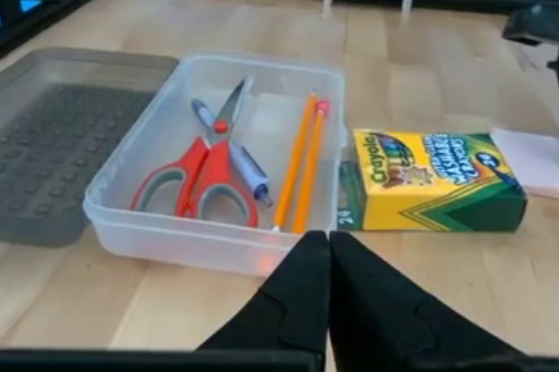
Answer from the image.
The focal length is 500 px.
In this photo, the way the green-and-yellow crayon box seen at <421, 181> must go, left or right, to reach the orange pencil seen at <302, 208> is left.
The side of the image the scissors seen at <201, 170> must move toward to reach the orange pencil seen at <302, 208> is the right.
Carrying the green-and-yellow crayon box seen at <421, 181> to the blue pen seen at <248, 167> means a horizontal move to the left in the frame.
